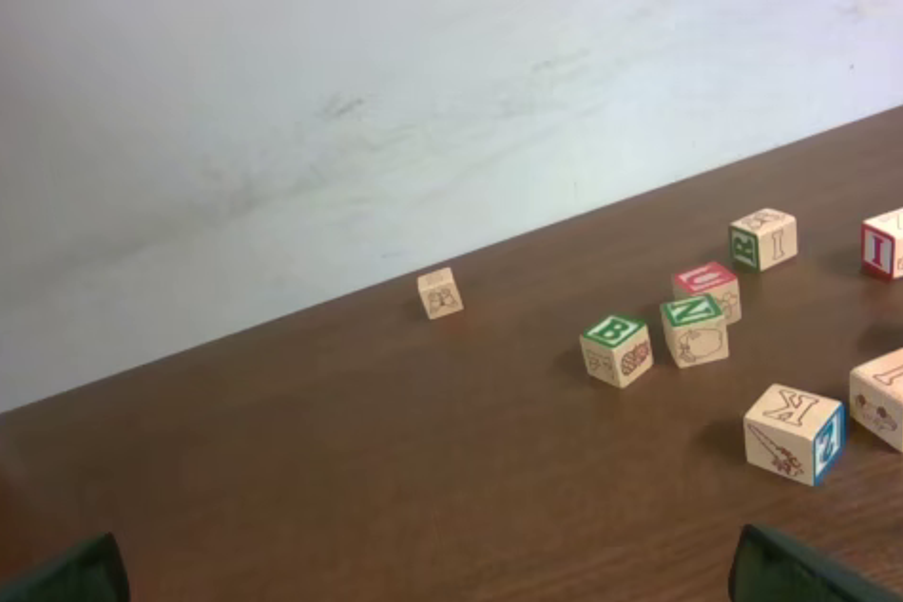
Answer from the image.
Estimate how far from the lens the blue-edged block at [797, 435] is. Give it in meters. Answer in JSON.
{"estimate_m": 0.267}
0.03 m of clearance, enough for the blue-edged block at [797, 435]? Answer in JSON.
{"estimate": false}
